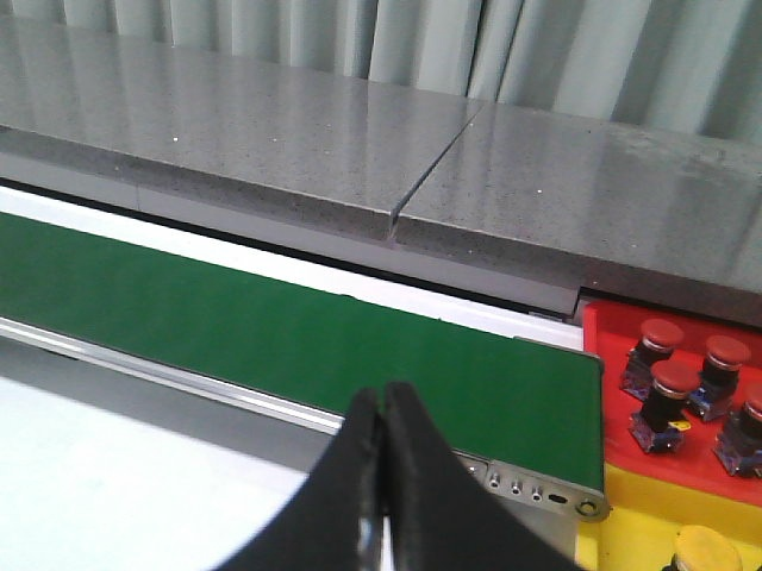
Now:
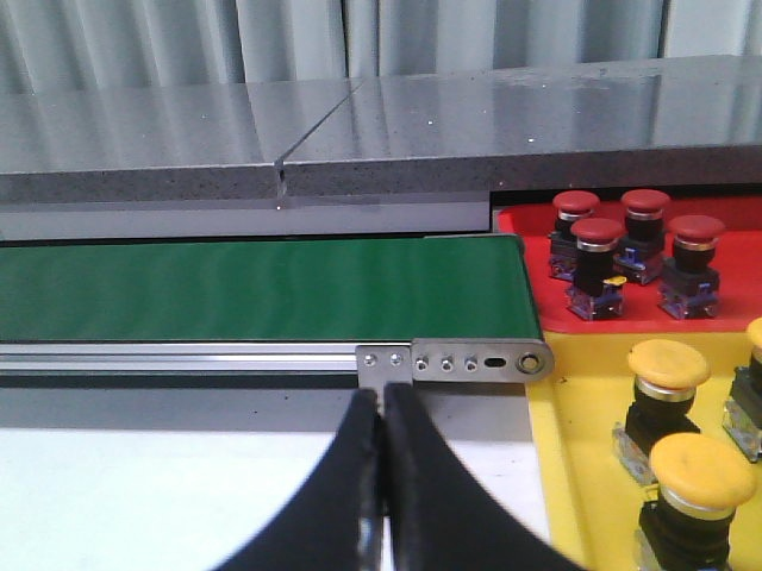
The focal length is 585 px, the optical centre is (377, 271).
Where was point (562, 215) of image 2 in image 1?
[645, 342]
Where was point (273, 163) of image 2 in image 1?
[389, 212]
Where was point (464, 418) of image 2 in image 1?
hidden
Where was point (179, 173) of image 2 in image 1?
[305, 199]
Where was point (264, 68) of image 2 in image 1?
[388, 66]
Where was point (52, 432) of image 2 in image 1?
[178, 436]
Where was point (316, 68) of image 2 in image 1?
[439, 74]
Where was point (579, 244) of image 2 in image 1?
[655, 382]
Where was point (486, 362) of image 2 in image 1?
[550, 496]
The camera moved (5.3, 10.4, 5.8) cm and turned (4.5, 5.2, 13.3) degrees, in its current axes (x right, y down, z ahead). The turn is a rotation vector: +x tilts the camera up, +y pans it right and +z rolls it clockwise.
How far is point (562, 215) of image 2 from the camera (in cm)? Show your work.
Match in image 1: (645, 342)
Lens distortion: small
Without the rotation = (645, 342) rotated by (-4.5, -5.2, -13.3) degrees = (599, 329)
Shift in y = 329 - 215 = 114 px
Pixels from centre = 329 - 271 = 58 px
Depth = (focal length × move down - pixels from centre × move ahead) / shift = (585 × 10.4 - 58 × 5.8) / 114 = (6084 - 336.4) / 114 = 5747.6 / 114 = 50.4 cm
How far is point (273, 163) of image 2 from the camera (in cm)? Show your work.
Match in image 1: (389, 212)
Lens distortion: small
Without the rotation = (389, 212) rotated by (-4.5, -5.2, -13.3) degrees = (328, 263)
Shift in y = 263 - 163 = 100 px
Pixels from centre = 263 - 271 = -8 px
Depth = (focal length × move down - pixels from centre × move ahead) / shift = (585 × 10.4 - (-8) × 5.8) / 100 = (6084 - (-46.4)) / 100 = 6130.4 / 100 = 61.3 cm
